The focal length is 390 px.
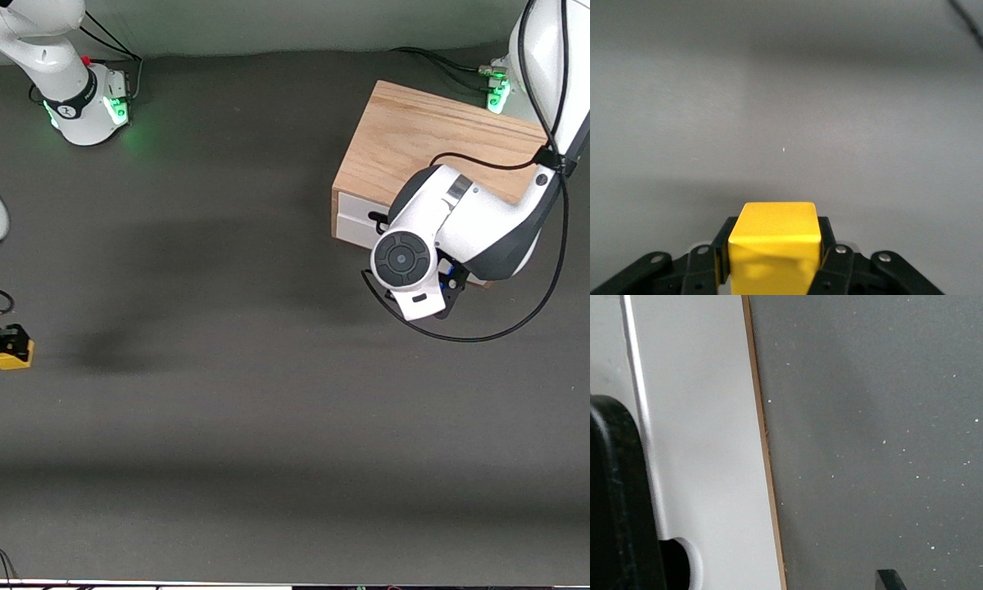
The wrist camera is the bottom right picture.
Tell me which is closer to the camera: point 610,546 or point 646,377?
point 610,546

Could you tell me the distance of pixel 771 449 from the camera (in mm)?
283

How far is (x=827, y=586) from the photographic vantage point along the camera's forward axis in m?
0.28

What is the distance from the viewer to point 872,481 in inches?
10.03

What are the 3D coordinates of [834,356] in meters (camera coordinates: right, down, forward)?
(0.031, -0.055, 0.254)

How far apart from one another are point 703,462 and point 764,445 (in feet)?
0.24

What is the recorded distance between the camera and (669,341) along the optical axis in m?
0.19

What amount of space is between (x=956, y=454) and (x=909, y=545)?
0.215ft

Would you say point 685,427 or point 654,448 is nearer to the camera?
point 654,448

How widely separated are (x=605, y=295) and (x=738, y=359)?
101 mm

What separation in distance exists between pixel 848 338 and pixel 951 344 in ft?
0.20

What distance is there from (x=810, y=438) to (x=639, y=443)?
14.9 centimetres

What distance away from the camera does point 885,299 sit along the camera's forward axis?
23.6 centimetres

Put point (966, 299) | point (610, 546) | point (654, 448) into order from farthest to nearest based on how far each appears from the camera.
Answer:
point (966, 299), point (654, 448), point (610, 546)

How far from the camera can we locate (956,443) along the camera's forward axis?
9.05 inches

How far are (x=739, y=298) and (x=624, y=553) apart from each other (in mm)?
189

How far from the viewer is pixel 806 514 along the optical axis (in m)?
0.28

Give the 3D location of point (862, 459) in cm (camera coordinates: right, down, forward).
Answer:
(4.9, 1.1, 25.5)

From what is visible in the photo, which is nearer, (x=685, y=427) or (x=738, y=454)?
(x=685, y=427)

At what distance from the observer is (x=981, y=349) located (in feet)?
0.71

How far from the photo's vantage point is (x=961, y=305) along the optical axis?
0.719 feet

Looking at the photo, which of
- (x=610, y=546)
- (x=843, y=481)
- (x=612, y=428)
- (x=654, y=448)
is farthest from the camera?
(x=843, y=481)

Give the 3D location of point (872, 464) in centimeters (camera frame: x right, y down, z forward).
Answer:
(5.6, 1.4, 25.3)
